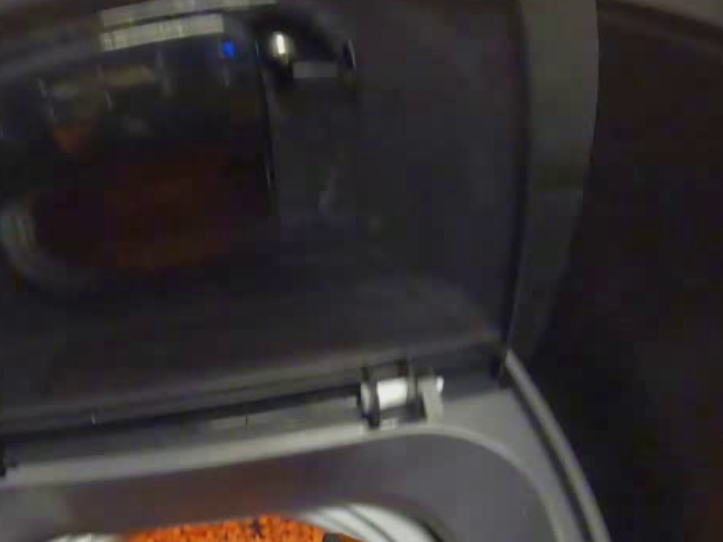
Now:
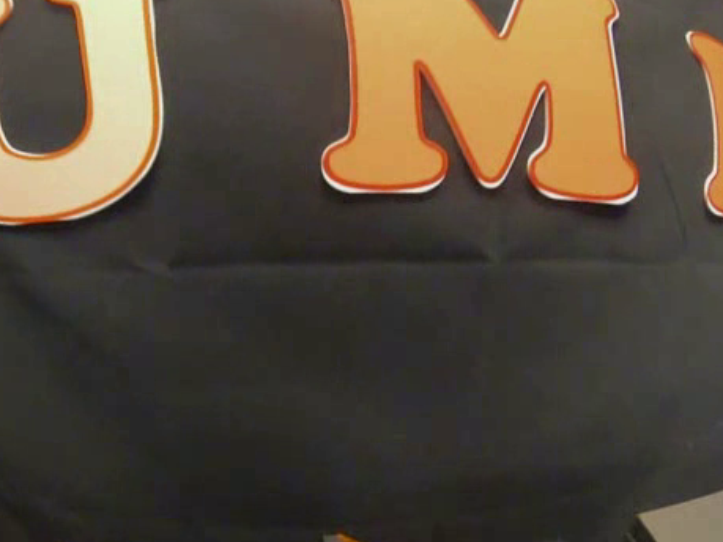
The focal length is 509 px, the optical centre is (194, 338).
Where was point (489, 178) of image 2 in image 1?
out of view
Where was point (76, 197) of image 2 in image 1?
out of view
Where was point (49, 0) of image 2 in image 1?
out of view
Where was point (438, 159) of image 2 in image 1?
out of view
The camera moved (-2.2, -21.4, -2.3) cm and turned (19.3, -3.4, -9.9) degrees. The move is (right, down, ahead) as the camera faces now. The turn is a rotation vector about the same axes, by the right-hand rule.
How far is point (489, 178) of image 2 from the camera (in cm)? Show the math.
Same point in image 1: out of view, so can't triangulate
Depth ≈ 39.6 cm
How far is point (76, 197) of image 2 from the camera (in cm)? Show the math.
Same point in image 1: out of view, so can't triangulate
Depth ≈ 45.9 cm
